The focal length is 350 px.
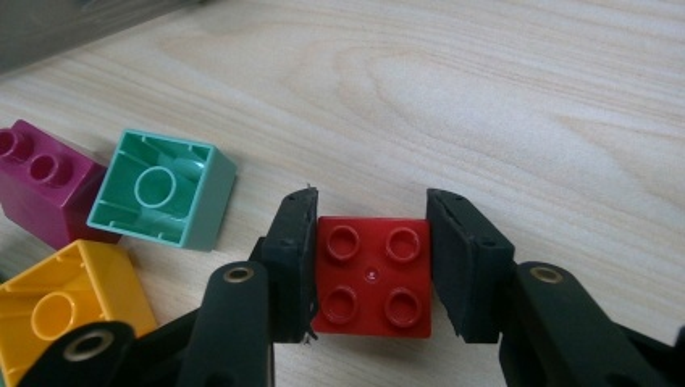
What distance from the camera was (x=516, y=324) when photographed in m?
0.067

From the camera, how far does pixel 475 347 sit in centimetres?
10.7

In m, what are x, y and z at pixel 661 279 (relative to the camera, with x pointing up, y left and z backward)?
(-0.027, -0.098, -0.107)

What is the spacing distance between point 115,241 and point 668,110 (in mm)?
195

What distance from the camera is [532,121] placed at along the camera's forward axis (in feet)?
0.403

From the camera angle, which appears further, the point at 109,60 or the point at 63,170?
the point at 109,60

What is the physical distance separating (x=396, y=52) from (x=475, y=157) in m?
0.050

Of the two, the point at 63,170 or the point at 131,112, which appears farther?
the point at 131,112

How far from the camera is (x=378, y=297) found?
0.087 meters

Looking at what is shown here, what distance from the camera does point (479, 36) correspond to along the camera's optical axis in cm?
13.3

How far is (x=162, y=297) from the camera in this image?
4.68 inches

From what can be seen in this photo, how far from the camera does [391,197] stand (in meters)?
0.121

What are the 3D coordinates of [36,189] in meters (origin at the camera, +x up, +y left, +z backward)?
(0.001, 0.087, -0.100)

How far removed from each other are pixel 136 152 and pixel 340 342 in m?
0.090

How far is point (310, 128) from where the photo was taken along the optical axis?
0.130 meters

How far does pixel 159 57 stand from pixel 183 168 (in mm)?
58

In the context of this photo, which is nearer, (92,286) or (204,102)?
(92,286)

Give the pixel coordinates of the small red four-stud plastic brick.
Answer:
[372,274]
